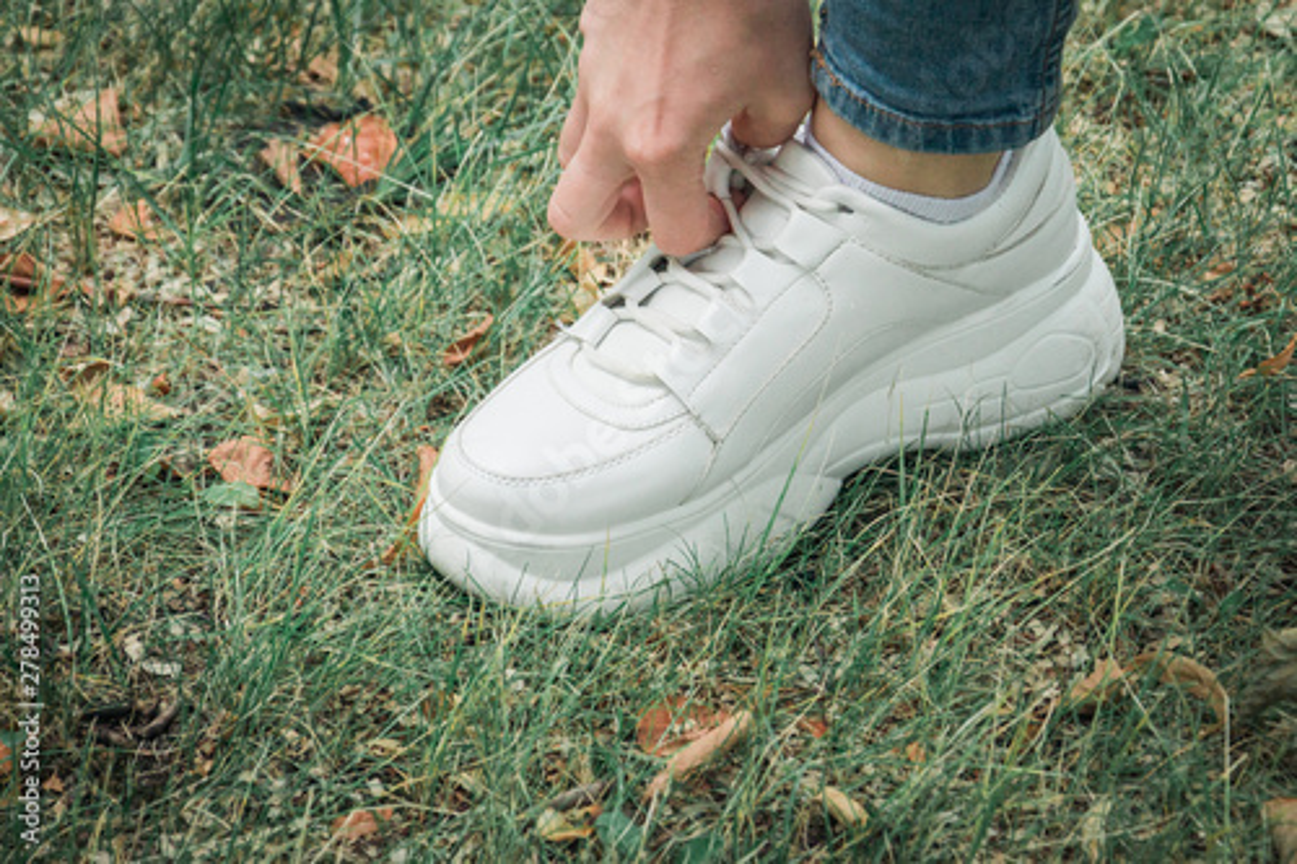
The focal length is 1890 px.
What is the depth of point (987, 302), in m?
0.708
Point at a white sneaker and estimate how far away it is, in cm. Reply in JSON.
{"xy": [769, 382], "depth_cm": 67.8}
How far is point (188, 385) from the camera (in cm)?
77.9
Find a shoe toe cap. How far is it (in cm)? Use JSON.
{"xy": [561, 465], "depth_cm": 66.3}
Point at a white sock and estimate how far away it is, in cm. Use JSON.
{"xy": [919, 201], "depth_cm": 67.3}
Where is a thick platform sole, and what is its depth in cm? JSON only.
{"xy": [810, 457], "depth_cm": 69.8}
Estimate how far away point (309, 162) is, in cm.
88.9
